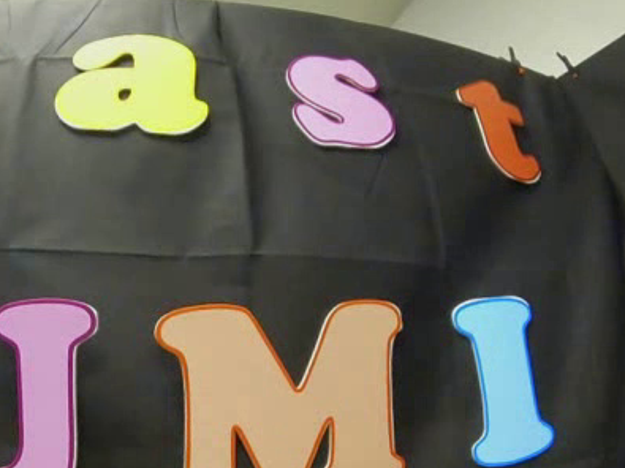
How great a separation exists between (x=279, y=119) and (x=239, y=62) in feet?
0.464

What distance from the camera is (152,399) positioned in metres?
0.522

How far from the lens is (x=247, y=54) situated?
830 millimetres

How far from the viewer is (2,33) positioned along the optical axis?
0.703 metres

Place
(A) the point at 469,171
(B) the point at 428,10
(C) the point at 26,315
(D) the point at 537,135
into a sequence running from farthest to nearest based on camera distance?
(B) the point at 428,10, (D) the point at 537,135, (A) the point at 469,171, (C) the point at 26,315

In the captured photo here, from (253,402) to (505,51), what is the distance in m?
1.761

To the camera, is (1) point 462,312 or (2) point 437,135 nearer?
(1) point 462,312

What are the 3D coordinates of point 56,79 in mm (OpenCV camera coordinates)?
(-366, -287, 679)

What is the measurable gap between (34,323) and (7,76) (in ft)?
1.505

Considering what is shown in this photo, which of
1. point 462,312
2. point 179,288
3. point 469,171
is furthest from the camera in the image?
point 469,171

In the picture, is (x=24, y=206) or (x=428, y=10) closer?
(x=24, y=206)

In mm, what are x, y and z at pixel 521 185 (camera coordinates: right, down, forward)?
(399, -114, 898)

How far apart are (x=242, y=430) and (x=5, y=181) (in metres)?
0.477

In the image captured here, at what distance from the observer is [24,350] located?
0.489m

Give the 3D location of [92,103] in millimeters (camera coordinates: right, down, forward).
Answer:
(-308, -233, 685)

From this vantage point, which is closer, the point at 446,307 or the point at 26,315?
the point at 26,315

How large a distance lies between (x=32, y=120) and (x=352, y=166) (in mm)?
474

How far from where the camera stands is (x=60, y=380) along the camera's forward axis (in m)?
0.491

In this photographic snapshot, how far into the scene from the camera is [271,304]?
622mm

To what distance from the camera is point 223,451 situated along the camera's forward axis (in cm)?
52.5

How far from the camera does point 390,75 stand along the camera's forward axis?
93.3cm

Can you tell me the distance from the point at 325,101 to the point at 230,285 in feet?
1.353

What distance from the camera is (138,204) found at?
62.7 centimetres
